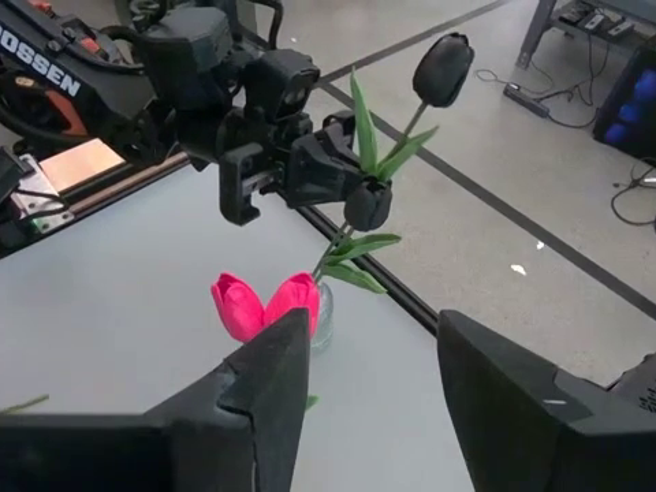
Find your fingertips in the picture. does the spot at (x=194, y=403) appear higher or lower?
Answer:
lower
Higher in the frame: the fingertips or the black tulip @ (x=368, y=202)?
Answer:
the black tulip @ (x=368, y=202)
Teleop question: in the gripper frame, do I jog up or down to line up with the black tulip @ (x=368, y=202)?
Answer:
down
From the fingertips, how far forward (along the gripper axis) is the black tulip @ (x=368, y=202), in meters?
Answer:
0.224
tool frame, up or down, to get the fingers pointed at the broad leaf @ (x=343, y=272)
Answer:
down
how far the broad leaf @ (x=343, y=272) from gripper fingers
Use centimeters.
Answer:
28.6
